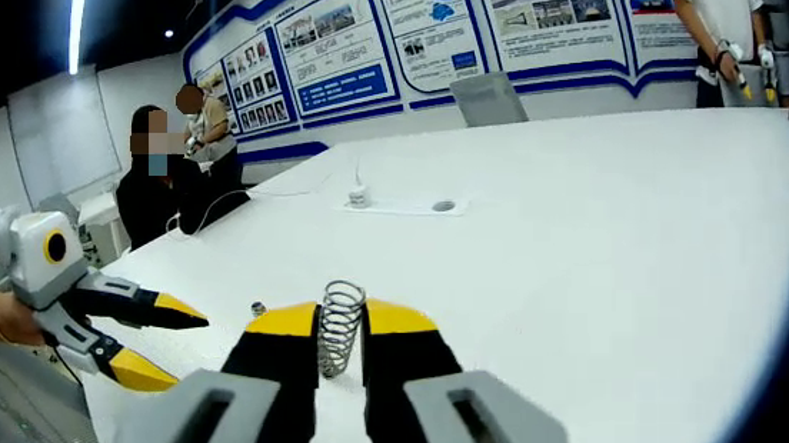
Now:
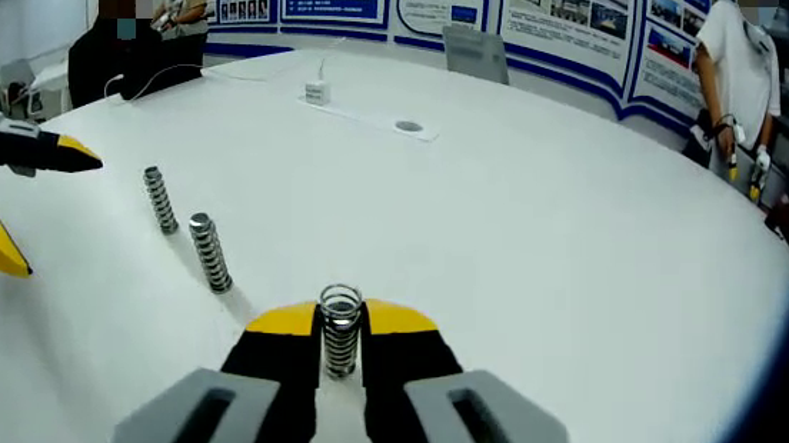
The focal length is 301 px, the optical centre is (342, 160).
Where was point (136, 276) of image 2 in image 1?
hidden
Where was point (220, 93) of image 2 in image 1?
[273, 213]
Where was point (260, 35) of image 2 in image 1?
[286, 135]
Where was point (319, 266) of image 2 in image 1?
hidden
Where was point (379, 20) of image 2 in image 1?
[391, 92]
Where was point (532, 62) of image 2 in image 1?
[539, 80]
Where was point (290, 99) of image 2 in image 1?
[337, 207]
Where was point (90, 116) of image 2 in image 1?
[160, 256]
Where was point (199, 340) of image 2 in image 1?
[326, 412]
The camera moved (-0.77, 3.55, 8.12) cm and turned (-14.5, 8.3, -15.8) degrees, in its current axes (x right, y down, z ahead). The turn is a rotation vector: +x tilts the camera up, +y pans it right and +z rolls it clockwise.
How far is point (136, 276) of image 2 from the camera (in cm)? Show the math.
In image 1: hidden, so can't triangulate
Estimated depth ≈ 16.9 cm
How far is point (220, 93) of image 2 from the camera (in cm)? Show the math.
In image 1: (273, 213)
Lens distortion: too large to triangulate
Estimated depth ≈ 57.8 cm
